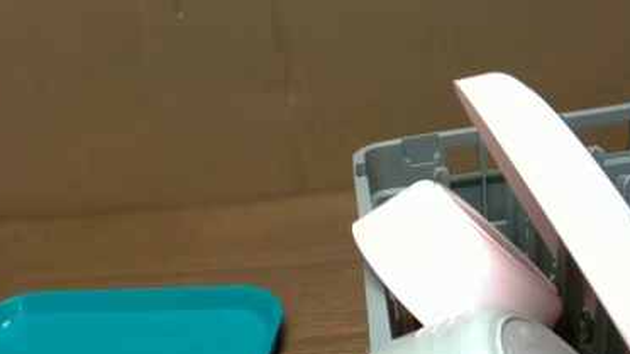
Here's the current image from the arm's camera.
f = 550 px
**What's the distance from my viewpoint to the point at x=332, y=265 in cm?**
49.2 centimetres

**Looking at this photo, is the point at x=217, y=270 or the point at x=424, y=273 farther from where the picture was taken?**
The point at x=217, y=270

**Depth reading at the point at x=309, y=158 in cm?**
62.9 centimetres

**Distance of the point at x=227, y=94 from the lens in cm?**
61.5 centimetres

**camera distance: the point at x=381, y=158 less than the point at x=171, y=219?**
Yes

